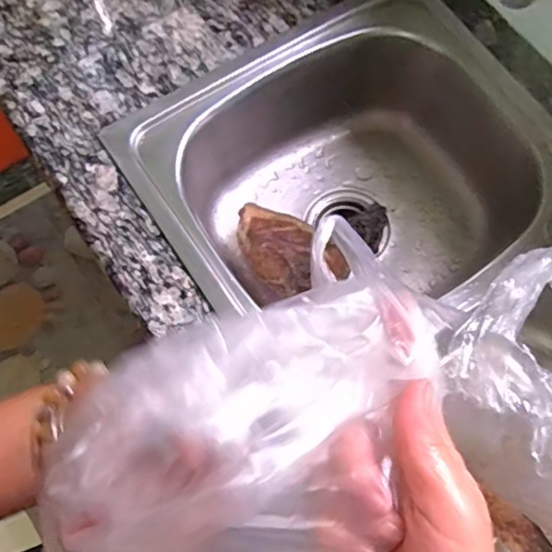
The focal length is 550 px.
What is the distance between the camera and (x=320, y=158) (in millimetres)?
774

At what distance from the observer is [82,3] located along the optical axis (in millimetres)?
705

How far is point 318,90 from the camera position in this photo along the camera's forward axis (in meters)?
0.721

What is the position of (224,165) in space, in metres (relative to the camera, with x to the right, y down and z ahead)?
(-0.065, -0.138, 0.717)

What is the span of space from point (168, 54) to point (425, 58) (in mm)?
313

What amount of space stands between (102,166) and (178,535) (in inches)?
18.87

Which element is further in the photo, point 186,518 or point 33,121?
point 33,121

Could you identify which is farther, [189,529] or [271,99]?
[271,99]

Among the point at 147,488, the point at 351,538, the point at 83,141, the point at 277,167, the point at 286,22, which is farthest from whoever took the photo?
the point at 277,167

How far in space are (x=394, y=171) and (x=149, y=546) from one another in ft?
2.148

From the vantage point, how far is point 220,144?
69.1cm

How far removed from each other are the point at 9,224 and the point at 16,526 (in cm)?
101.5

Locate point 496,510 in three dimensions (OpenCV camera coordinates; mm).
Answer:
(225, 239, 542)

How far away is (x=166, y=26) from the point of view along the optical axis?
68.5cm

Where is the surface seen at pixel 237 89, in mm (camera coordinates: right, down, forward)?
(-43, -210, 651)

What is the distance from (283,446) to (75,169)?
1.606 ft

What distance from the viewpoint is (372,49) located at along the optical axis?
2.310 feet

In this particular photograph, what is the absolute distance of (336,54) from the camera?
693mm

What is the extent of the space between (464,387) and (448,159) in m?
0.512

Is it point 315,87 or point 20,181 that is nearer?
point 315,87

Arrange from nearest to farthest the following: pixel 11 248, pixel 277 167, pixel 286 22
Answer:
pixel 286 22 < pixel 277 167 < pixel 11 248

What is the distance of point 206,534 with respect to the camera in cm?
21.0

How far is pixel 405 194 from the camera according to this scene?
30.13 inches
